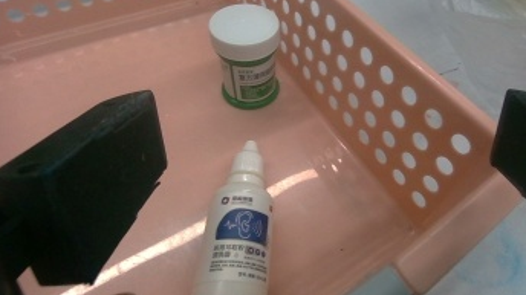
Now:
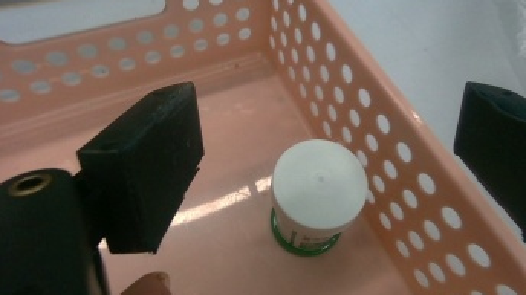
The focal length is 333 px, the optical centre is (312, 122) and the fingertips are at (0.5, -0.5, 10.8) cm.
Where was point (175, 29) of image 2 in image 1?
out of view
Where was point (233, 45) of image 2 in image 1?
out of view
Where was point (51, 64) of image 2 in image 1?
out of view
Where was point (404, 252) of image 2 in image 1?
[320, 89]
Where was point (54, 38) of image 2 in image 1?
out of view
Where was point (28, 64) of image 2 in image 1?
out of view
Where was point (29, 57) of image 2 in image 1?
out of view
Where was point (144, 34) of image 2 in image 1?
out of view
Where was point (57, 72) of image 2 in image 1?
out of view
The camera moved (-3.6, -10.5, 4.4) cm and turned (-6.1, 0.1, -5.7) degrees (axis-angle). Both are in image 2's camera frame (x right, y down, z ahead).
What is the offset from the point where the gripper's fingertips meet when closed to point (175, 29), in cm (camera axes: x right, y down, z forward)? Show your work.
Match in image 1: out of view, so can't triangulate
Estimated depth ≈ 19.5 cm
Right of the camera = (x - centre x) · depth / focal length = (175 - 312) · 19.5 / 333 = -8.0 cm
Down from the camera = (y - centre y) · depth / focal length = (29 - 122) · 19.5 / 333 = -5.4 cm
Offset = (right, down, depth) - fingertips = (-8.0, -5.4, 19.5) - (0.5, -0.5, 10.8) = (-8.5, -4.9, 8.7) cm
Between the fingers? no
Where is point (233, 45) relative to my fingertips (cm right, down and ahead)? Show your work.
Match in image 1: out of view, so can't triangulate
Estimated depth ≈ 22.4 cm
Right of the camera = (x - centre x) · depth / focal length = (233 - 312) · 22.4 / 333 = -5.3 cm
Down from the camera = (y - centre y) · depth / focal length = (45 - 122) · 22.4 / 333 = -5.2 cm
Offset = (right, down, depth) - fingertips = (-5.3, -5.2, 22.4) - (0.5, -0.5, 10.8) = (-5.8, -4.7, 11.6) cm
Between the fingers? no
